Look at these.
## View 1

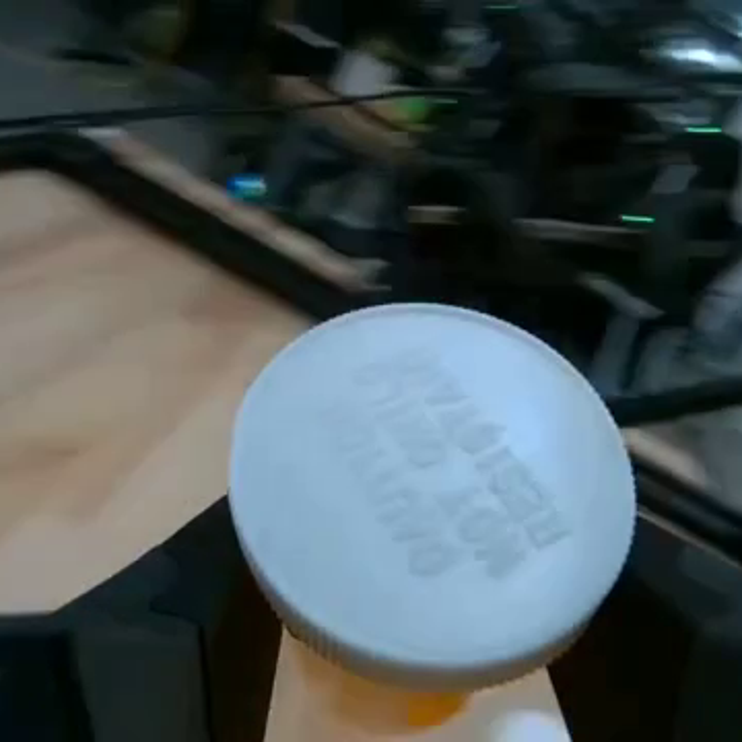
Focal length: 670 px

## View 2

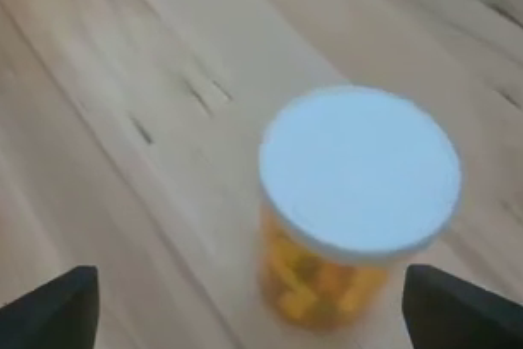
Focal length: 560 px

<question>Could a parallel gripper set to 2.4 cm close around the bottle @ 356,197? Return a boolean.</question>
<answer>false</answer>
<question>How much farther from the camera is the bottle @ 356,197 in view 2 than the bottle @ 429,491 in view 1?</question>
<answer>5 cm</answer>
